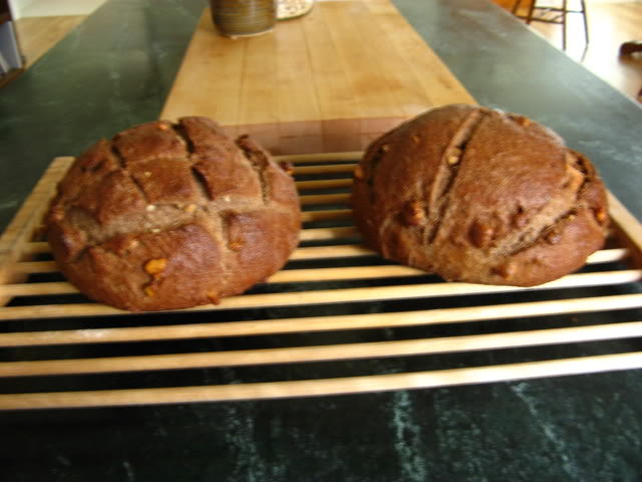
**Determine whether the dark brown bread loaf at pixel (172, 216) is wider than 9.3 cm.**
yes

**Check the length of the crusty bread top at pixel (480, 197). In cm, please. Use a full sentence.**
In the real world, the longest dimension of the crusty bread top at pixel (480, 197) is about 17.6 cm.

**i need the depth for the crusty bread top at pixel (480, 197)
In cm, please. Use a full sentence.**
The estimated depth of the crusty bread top at pixel (480, 197) from the camera is 49.6 cm.

